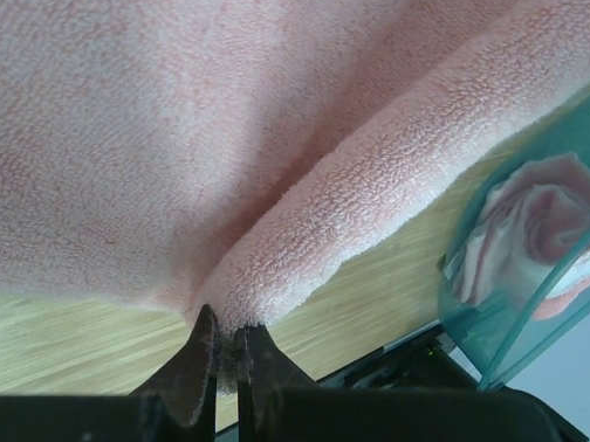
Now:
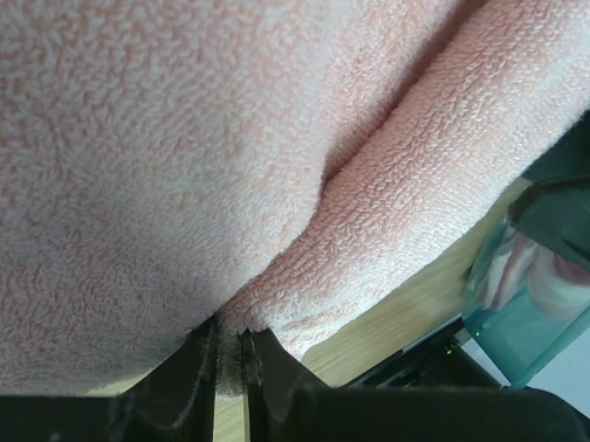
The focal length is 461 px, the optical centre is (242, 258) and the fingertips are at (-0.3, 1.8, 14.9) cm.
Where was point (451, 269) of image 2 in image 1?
[423, 261]
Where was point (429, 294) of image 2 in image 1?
[403, 285]
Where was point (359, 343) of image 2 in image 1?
[333, 329]
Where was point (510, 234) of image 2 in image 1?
[485, 216]
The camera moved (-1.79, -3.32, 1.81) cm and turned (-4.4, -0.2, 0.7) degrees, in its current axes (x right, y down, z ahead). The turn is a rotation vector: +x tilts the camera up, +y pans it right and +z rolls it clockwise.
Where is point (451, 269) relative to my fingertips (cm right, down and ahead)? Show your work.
Same point in image 1: (423, 261)
Lens distortion: small
Corrected for the turn = (423, 261) rotated by (4.4, 0.2, -0.7) degrees = (425, 223)
Shift in y = 223 - 269 = -46 px
Pixels from centre = 223 - 258 = -35 px
Depth = (focal length × move down - pixels from centre × move ahead) / shift = (461 × (-3.32) - (-35) × 1.81) / (-46) = (-1530.52 - (-63.35)) / (-46) = -1467.17 / (-46) = 31.9 cm
Right of the camera = (x - centre x) × depth / focal length = (451 - 242) × 31.9 / 461 = 14.5 cm
Down from the camera = (y - centre y) × depth / focal length = (269 - 258) × 31.9 / 461 = 0.8 cm
From the fingertips = (right, down, depth) - fingertips = (14.5, 0.8, 31.9) - (-0.3, 1.8, 14.9) = (14.8, -1.0, 17.0) cm
Between the fingers? no
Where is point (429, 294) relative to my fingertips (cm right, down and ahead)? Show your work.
Same point in image 1: (403, 285)
Lens distortion: small
Corrected for the turn = (403, 285) rotated by (4.4, 0.2, -0.7) degrees = (405, 248)
Shift in y = 248 - 294 = -46 px
Pixels from centre = 248 - 258 = -10 px
Depth = (focal length × move down - pixels from centre × move ahead) / shift = (461 × (-3.32) - (-10) × 1.81) / (-46) = (-1530.52 - (-18.1)) / (-46) = -1512.42 / (-46) = 32.9 cm
Right of the camera = (x - centre x) × depth / focal length = (429 - 242) × 32.9 / 461 = 13.3 cm
Down from the camera = (y - centre y) × depth / focal length = (294 - 258) × 32.9 / 461 = 2.6 cm
From the fingertips = (right, down, depth) - fingertips = (13.3, 2.6, 32.9) - (-0.3, 1.8, 14.9) = (13.6, 0.8, 18.0) cm
Between the fingers? no
